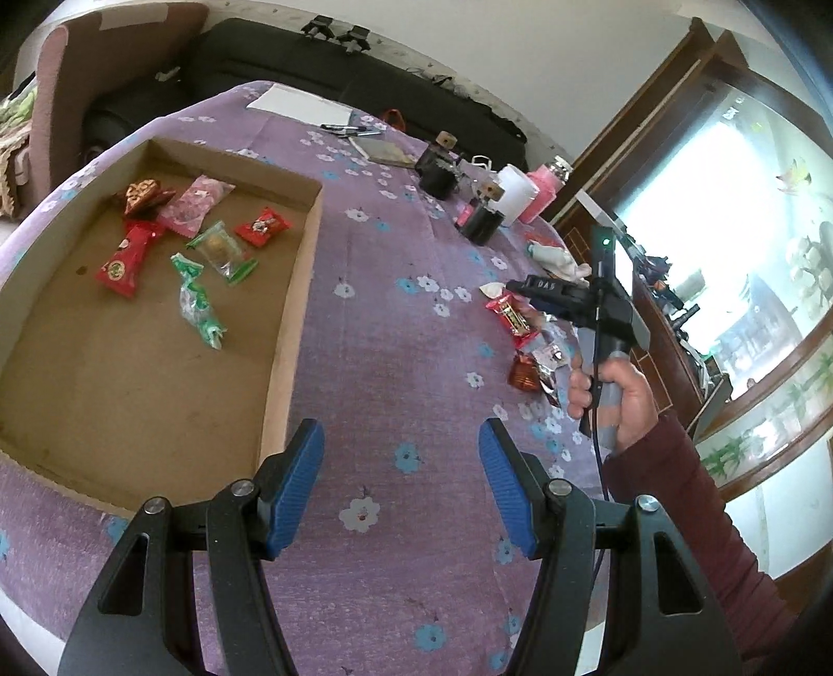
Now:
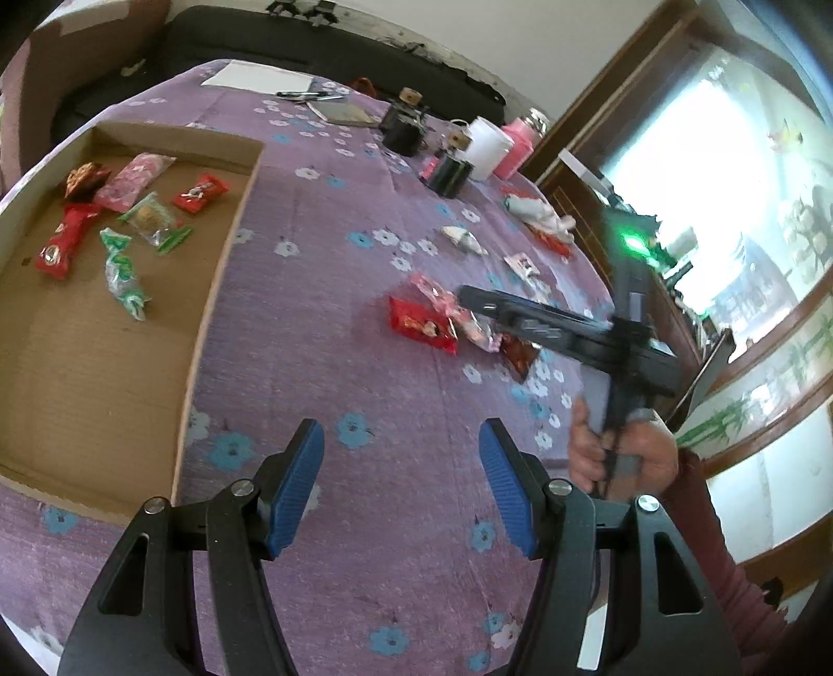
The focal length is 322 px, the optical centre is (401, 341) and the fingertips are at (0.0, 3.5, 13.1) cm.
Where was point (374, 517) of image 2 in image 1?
[422, 532]
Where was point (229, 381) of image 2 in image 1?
[302, 412]
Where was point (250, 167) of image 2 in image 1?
[308, 205]
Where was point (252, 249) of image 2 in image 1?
[314, 288]
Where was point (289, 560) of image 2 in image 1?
[354, 567]
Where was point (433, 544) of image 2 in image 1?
[466, 555]
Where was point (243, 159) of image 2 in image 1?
[301, 196]
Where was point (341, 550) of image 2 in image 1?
[395, 559]
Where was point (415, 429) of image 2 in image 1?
[454, 459]
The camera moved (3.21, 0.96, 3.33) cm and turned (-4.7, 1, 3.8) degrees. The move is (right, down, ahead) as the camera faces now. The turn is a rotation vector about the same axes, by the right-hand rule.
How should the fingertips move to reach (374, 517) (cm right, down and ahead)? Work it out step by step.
Match in image 1: (422, 532)
Lens distortion: too large to triangulate
Estimated depth ~ 15.6 cm
Right of the camera ~ -1.4 cm
Down from the camera ~ 9.6 cm
From the fingertips = (right, down, depth) - fingertips = (-1.4, 9.6, 15.6) - (0.0, 3.5, 13.1) = (-1.4, 6.1, 2.5) cm
Between the fingers? no
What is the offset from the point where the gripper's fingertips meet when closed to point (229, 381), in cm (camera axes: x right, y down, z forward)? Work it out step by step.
Match in image 1: (302, 412)
Lens distortion: too large to triangulate
Estimated depth ~ 15.8 cm
Right of the camera ~ -9.4 cm
Down from the camera ~ 2.2 cm
From the fingertips = (right, down, depth) - fingertips = (-9.4, 2.2, 15.8) - (0.0, 3.5, 13.1) = (-9.4, -1.3, 2.7) cm
Between the fingers? no
